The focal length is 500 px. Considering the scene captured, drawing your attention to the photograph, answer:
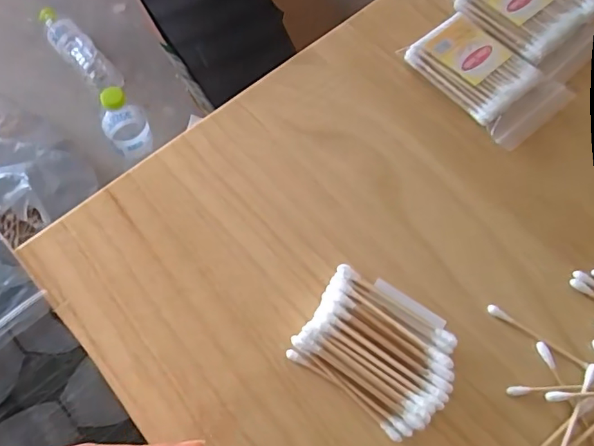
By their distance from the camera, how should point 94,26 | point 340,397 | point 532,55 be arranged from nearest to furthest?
1. point 340,397
2. point 532,55
3. point 94,26

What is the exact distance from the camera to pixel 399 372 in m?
0.243

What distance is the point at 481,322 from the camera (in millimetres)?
271

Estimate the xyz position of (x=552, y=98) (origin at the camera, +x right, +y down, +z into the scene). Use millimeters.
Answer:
(162, -79, 320)

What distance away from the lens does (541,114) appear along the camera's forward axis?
1.027 feet

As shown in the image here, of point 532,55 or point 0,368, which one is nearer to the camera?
point 0,368

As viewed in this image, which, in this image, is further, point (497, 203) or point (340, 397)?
point (497, 203)

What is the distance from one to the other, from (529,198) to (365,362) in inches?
5.62

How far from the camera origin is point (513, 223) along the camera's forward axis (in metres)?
0.293

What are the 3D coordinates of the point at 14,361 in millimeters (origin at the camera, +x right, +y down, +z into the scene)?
(-142, 70, 254)

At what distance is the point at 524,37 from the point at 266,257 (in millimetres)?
223

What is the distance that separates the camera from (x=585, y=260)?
284 mm

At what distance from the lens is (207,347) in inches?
10.30

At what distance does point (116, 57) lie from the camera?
0.965 metres

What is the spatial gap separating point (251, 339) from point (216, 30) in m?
0.763

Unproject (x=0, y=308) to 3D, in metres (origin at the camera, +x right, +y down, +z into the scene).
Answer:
(-0.153, 0.044, 0.260)

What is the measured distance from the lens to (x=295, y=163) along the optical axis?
30.8 cm

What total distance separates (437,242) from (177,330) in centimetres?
15.2

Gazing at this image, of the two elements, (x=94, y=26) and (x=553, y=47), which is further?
(x=94, y=26)

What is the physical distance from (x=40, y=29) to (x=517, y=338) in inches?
39.53

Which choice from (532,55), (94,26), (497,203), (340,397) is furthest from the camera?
(94,26)

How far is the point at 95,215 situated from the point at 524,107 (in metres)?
0.265

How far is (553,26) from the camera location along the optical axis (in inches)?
13.08
